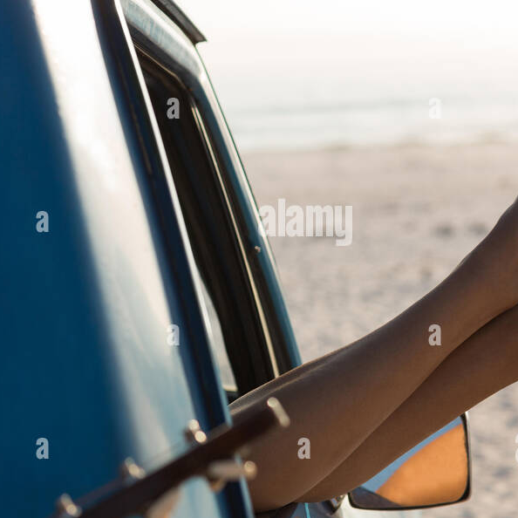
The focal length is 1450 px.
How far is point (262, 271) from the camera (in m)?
1.57
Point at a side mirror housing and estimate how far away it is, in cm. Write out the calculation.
Position in the image: (423, 473)
Endpoints: (357, 507), (470, 448)
Span in pixels = sqrt((470 - 357)^2 + (507 - 448)^2) = 127 px
Actual span: about 13.5 cm
Depth = focal length * actual span / span in pixels = 1450 * 13.5 / 127 = 154.1 cm
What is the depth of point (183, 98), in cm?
148.7
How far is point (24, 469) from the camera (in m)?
0.92
